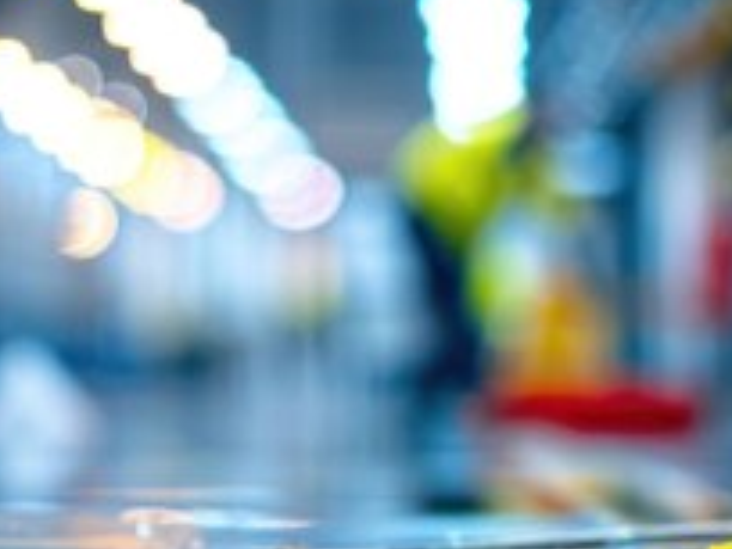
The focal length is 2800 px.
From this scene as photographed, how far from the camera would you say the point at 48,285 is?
1424 inches

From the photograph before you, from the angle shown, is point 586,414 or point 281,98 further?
point 281,98

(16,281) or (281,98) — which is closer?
(16,281)

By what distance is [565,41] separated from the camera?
35582mm

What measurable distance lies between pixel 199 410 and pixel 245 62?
73.3 feet

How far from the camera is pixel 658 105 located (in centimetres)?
3513

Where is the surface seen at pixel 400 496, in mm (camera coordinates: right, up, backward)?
(70, -454, -5697)

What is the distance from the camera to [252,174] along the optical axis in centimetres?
5530

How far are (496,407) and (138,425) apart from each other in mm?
2148

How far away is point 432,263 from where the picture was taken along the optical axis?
14802mm

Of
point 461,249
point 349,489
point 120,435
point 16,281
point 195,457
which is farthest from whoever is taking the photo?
point 16,281

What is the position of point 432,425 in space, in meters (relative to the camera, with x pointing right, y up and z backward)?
(0.30, -0.68, -12.69)

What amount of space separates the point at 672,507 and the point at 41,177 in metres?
29.9

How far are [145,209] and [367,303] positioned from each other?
13187 mm

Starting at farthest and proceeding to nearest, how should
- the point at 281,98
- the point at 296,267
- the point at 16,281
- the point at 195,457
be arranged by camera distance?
the point at 296,267
the point at 281,98
the point at 16,281
the point at 195,457

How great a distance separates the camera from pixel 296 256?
58.5 meters

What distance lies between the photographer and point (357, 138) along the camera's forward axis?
4317 centimetres

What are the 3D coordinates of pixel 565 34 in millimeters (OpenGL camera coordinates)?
(2511, 3031, -35208)

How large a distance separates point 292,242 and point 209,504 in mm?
57969

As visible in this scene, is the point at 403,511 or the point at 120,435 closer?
the point at 403,511

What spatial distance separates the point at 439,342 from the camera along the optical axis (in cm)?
1538

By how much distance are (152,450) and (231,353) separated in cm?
3515

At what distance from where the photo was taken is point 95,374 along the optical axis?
115 feet
